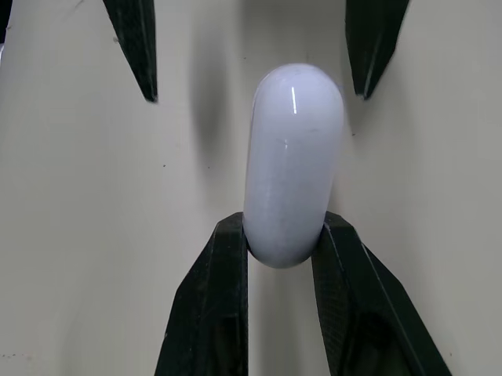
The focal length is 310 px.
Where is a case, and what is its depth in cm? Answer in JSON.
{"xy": [292, 157], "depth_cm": 6.8}
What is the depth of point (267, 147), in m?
0.069
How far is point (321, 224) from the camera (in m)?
0.077
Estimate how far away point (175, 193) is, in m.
0.145
